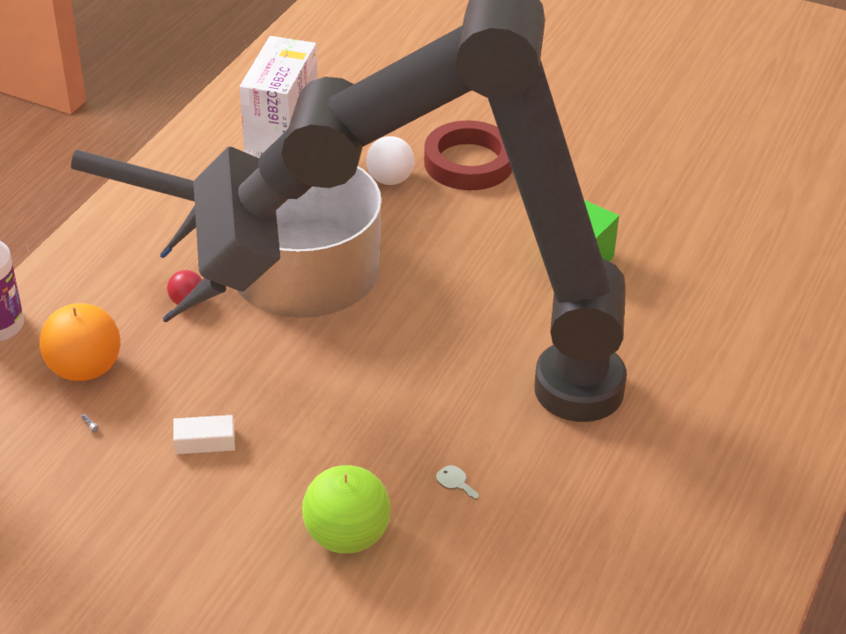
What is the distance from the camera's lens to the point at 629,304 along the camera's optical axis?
1706mm

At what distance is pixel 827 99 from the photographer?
200.0cm

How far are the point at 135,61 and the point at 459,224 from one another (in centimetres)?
150.5

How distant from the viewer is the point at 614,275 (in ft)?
5.00

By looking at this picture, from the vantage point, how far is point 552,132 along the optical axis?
54.17 inches

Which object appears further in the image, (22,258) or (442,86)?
(22,258)

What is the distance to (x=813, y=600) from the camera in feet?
7.09

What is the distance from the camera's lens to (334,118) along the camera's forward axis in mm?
1383

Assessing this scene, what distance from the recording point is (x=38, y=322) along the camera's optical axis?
5.476 feet

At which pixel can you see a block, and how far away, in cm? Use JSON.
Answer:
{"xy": [204, 434], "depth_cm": 152.3}

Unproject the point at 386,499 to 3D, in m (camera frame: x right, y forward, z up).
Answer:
(-0.033, 1.423, -0.166)

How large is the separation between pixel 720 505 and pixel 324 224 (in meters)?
0.57

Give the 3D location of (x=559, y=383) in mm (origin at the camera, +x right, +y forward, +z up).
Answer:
(136, 1564, -66)

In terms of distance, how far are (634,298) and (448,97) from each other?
449 mm

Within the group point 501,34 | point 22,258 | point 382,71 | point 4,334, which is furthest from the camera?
point 22,258

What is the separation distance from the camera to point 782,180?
6.146 feet

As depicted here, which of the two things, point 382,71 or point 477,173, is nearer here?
point 382,71

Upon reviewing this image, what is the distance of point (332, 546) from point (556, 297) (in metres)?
0.32
